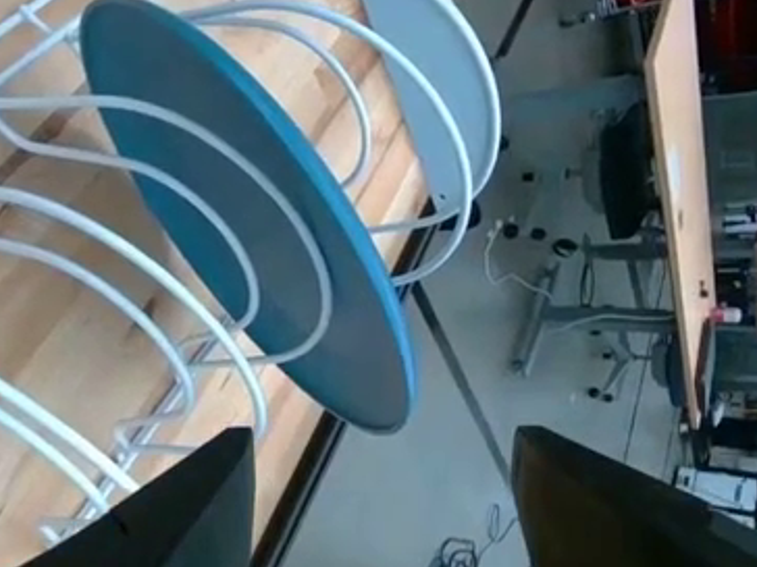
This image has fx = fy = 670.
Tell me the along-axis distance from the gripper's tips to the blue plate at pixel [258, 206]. About 0.205 m.
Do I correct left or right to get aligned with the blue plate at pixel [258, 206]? Left.
